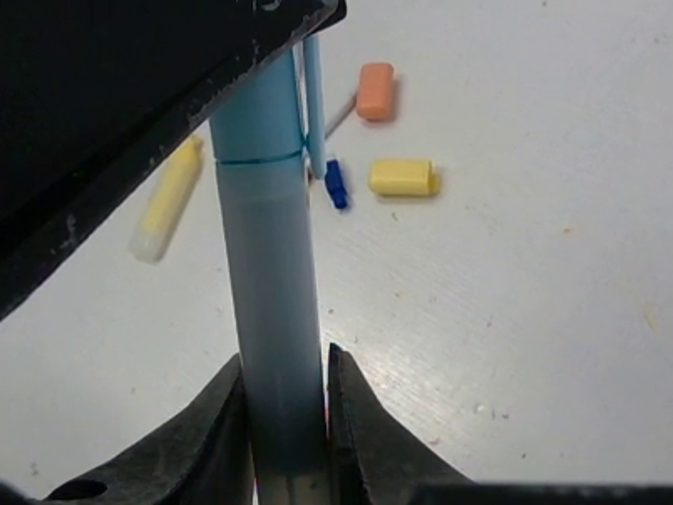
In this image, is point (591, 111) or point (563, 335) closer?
point (563, 335)

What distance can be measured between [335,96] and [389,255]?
0.14 meters

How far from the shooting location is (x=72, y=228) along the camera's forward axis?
0.219 feet

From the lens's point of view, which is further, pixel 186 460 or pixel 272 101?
pixel 272 101

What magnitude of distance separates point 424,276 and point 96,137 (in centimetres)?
35.0

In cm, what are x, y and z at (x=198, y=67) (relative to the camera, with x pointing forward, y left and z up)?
(8.4, 1.8, 2.3)

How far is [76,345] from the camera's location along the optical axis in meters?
0.46

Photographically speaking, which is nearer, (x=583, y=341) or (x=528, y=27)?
(x=583, y=341)

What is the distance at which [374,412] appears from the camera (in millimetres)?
103

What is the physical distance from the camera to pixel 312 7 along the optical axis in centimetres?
9.5

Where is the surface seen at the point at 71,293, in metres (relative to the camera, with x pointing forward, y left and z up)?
(0.476, 0.195, -0.030)

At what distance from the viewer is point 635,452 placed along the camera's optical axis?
1.123ft

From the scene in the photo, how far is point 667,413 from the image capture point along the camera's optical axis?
34.7 centimetres

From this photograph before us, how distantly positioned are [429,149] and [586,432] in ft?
0.68

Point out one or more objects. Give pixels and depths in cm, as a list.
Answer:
- pale blue pen (277, 271): 11.1 cm

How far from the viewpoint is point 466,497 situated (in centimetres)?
3.3

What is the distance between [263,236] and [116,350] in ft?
1.22

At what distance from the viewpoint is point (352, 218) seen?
444 millimetres
